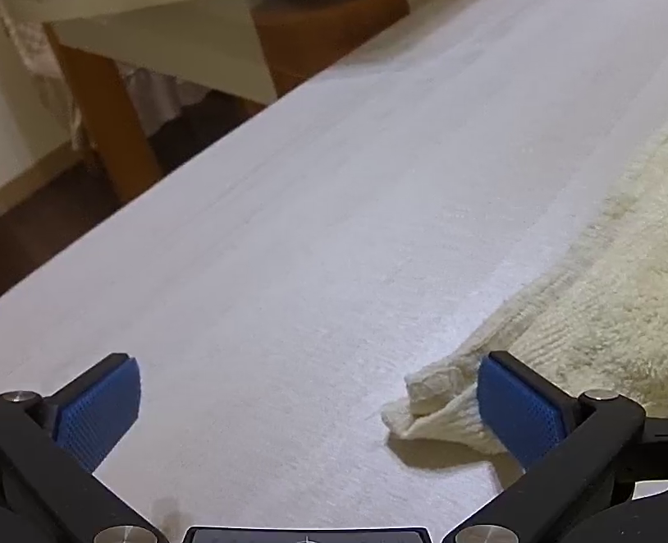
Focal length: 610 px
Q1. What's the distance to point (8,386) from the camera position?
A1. 22.5 cm.

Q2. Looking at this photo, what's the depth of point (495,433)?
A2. 13.0 cm.

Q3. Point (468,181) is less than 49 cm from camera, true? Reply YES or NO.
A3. YES.

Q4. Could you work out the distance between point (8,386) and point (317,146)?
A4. 18.2 cm.

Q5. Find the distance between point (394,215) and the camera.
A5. 24.4 cm.

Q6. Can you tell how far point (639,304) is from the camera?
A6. 14.9 cm.

